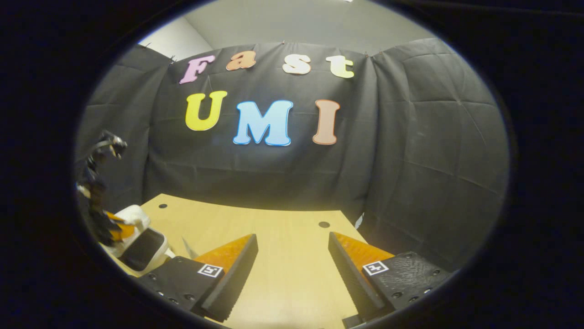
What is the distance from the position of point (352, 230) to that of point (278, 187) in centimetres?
50.7

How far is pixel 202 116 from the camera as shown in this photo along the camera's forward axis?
2.656 ft

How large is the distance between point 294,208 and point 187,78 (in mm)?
1464

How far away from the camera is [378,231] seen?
0.717 metres

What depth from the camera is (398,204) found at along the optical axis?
25.33 inches

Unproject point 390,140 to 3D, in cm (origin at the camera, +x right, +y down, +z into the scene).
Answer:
(61.3, -19.7, 75.2)

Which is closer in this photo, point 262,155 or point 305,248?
point 305,248

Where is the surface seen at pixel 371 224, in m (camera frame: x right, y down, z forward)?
(0.509, 0.407, 0.780)

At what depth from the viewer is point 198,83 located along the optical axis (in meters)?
0.782

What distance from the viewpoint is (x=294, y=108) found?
0.874 meters

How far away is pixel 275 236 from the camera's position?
51.3cm

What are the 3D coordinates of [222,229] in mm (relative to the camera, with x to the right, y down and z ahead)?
(-286, 281, 505)

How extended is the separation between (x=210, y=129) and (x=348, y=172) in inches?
37.53

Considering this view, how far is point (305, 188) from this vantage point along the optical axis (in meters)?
0.884

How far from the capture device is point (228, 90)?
0.847 meters

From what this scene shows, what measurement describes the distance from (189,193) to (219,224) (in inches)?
20.17

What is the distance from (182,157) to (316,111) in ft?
3.183

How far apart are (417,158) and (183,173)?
145.6cm

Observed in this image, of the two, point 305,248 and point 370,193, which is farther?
point 370,193

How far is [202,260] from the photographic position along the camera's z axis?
0.080 metres

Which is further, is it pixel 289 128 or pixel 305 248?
pixel 289 128
